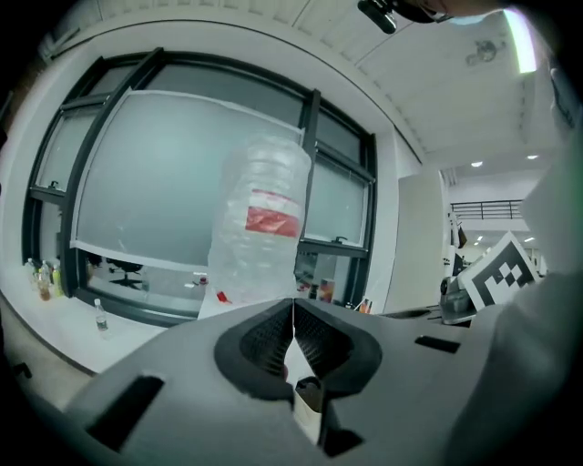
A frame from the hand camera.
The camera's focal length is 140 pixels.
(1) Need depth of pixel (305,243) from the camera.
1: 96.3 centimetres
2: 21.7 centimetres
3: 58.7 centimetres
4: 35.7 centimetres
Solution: 1
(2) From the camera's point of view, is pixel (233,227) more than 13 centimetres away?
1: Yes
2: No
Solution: 1
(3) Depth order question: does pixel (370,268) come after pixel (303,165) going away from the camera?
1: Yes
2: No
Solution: 1
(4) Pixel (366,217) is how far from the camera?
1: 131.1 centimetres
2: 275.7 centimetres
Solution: 1
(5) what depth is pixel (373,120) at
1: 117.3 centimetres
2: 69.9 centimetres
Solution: 1
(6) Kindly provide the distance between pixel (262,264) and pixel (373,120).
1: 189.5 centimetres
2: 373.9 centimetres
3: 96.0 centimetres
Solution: 1
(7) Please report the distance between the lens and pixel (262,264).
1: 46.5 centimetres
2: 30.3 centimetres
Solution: 2
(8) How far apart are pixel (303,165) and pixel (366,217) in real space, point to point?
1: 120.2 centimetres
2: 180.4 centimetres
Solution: 1
